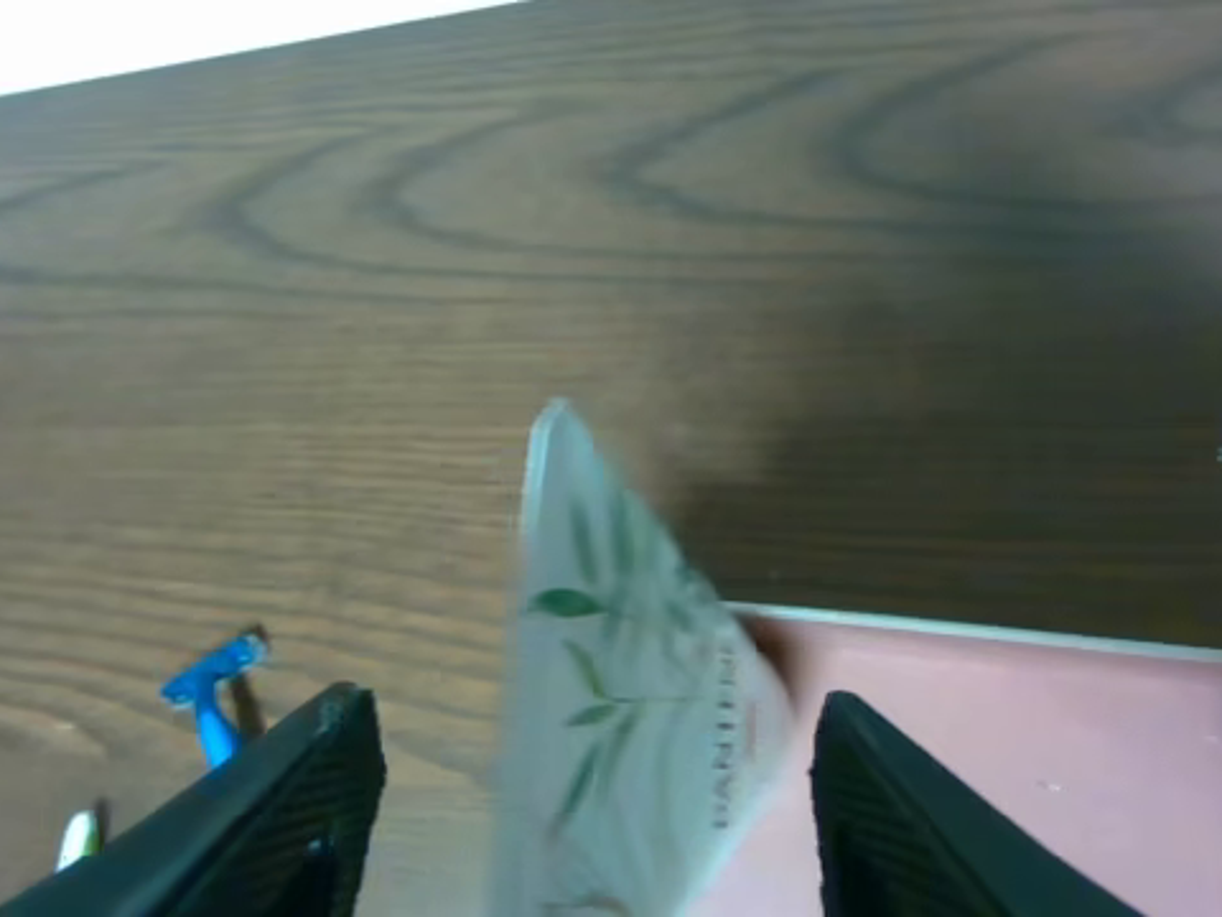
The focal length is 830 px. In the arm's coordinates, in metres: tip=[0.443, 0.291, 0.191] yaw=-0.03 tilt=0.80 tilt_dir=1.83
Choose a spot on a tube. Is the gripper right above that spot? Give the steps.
Tube: pixel (632, 676)
Going straight down, the gripper lands at: (594, 757)
Offset right in the picture ≈ 0.002 m
Offset up in the picture ≈ 0.011 m
Picture right, in the arm's axes = (cos(yaw), sin(yaw)) = (cos(-0.03), sin(-0.03)) = (1.000, -0.030)
Picture up, in the arm's axes = (-sin(yaw), cos(yaw)) = (0.030, 1.000)
Move = offset right × picture right + offset up × picture up = 0.002 × (1.000, -0.030) + 0.011 × (0.030, 1.000) = (0.002, 0.011) m
Target = tip + move = (0.443, 0.291) + (0.002, 0.011) = (0.445, 0.302) m
Length of the move = √(0.002² + 0.011²) = 0.011 m
Lined up (within 0.02 m)? 0.011 < 0.02, so yes
